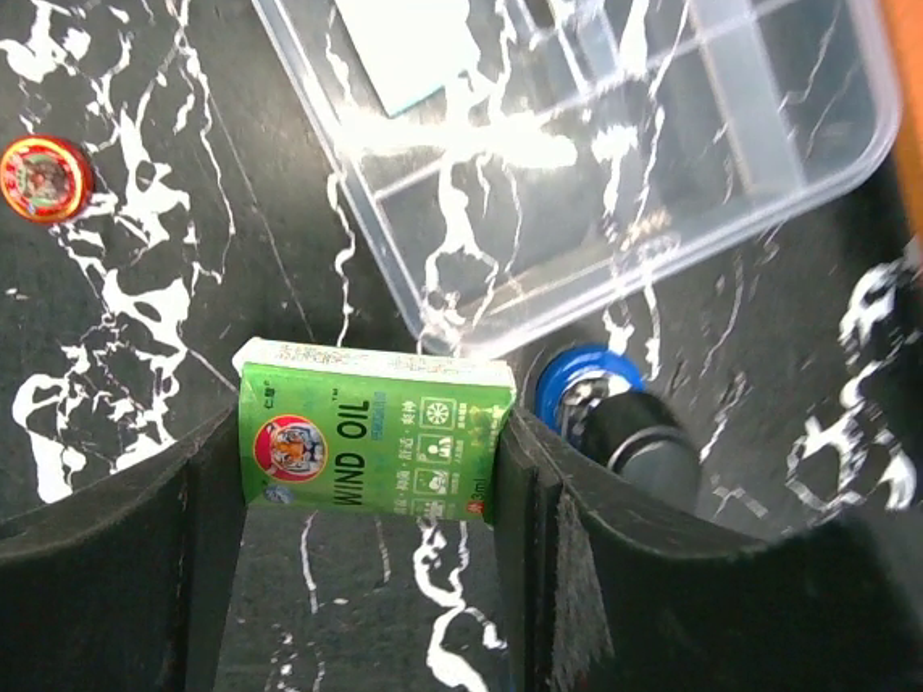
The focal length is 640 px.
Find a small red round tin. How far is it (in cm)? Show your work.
Pixel: (44, 178)
Endpoints: (45, 136), (45, 223)
Apparent size = 223 - 136 = 87 px
True size ≈ 2.5 cm
Depth = focal length · true size / apparent size = 640 · 2.5 / 87 = 18.4 cm
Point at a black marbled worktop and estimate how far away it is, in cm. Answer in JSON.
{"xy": [133, 321], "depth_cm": 20.6}
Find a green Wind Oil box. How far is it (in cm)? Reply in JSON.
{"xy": [375, 420], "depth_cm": 12.9}
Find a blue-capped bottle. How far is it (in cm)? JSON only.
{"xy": [584, 389], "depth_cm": 21.1}
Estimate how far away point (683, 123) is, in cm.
20.2
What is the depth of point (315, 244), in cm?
20.4
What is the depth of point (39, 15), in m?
0.183
